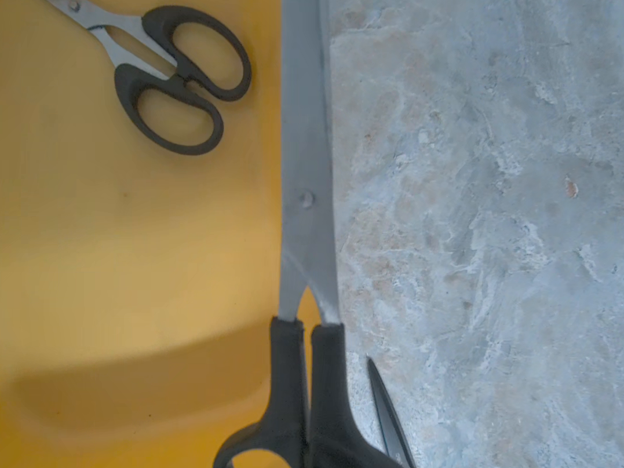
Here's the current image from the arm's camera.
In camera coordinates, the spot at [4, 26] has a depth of 0.18 m.
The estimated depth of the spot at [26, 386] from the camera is 0.18 m.
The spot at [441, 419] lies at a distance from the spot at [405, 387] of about 0.03 m.
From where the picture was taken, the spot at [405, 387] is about 0.20 m away.
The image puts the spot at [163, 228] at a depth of 0.18 m.
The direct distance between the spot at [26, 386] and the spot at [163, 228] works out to 0.09 m.
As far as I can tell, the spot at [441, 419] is 0.20 m from the camera.
